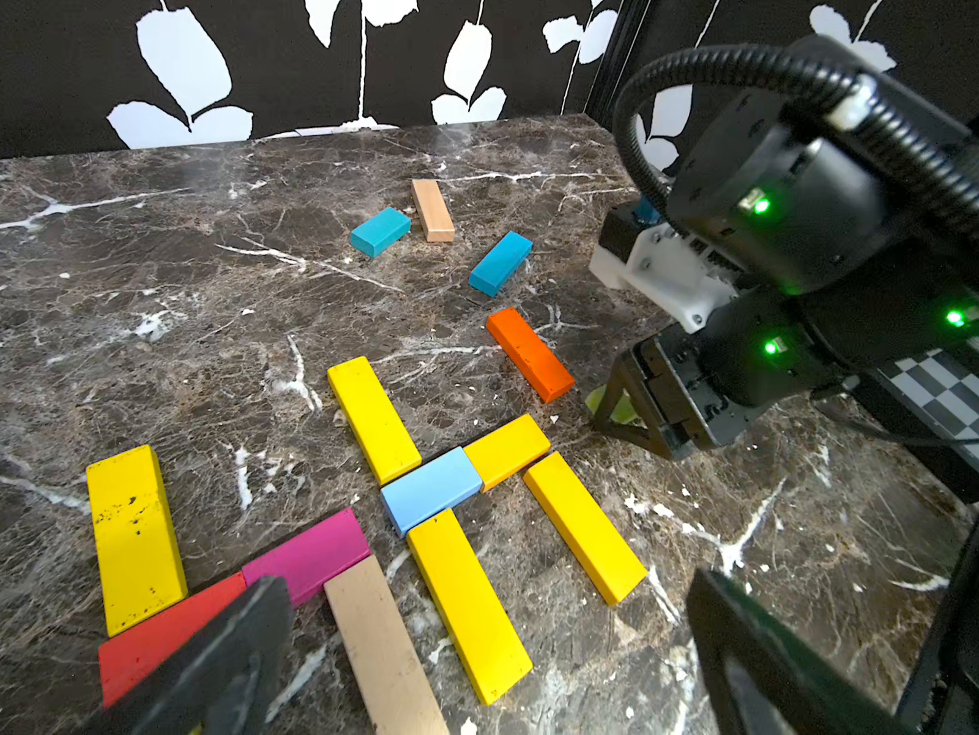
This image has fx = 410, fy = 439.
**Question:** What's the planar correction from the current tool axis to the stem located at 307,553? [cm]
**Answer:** left 9.6 centimetres, down 10.4 centimetres

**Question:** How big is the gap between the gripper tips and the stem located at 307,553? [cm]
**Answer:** 17.0 centimetres

